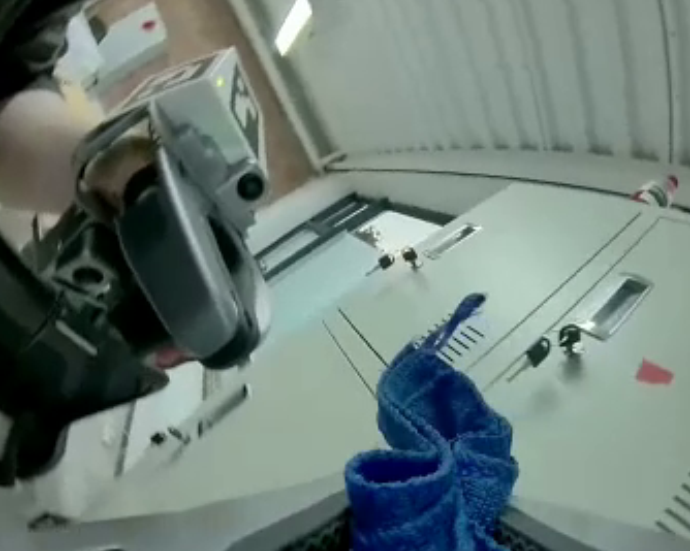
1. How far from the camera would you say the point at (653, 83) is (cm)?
78.0 cm
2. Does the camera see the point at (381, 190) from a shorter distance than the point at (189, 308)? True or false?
false
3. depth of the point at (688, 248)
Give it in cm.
22.6 cm
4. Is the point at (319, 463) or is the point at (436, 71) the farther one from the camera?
the point at (436, 71)
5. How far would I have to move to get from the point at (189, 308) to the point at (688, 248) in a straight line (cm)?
46.6 cm
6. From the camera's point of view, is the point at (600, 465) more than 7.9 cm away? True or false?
true
